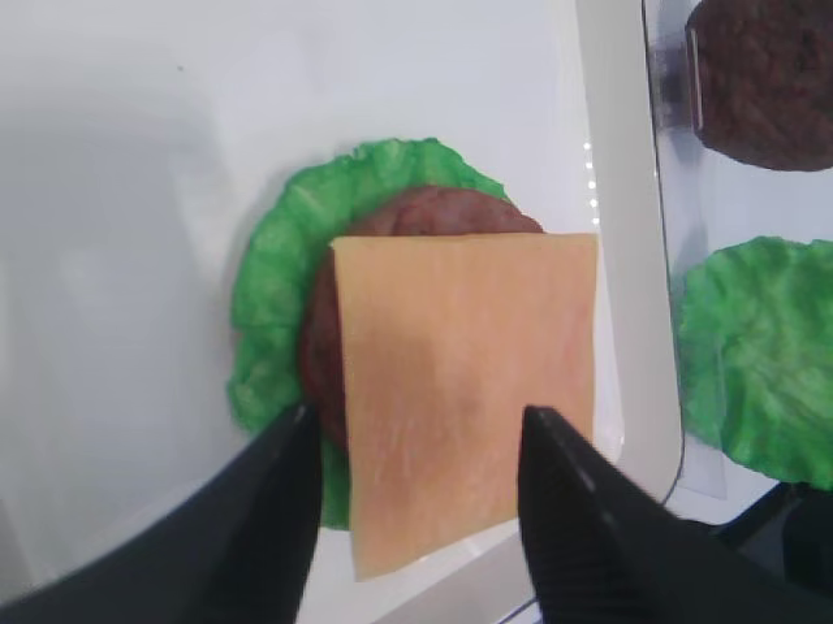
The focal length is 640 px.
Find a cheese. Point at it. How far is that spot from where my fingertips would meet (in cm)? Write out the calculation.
Where the fingertips would meet: pixel (423, 430), depth ≈ 12.1 cm
Cheese: pixel (466, 330), depth ≈ 16.8 cm
Forward = object depth - fingertip depth = 16.8 - 12.1 = 4.7 cm
Right of the fingertips ≈ 1.2 cm
Down from the fingertips ≈ -1.5 cm
Distance = sqrt(forward^2 + right^2 + down^2) = sqrt(4.7^2 + 1.2^2 + (-1.5)^2) = 5.1 cm
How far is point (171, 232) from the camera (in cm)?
17.5
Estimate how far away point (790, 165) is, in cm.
26.6
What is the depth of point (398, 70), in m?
0.21
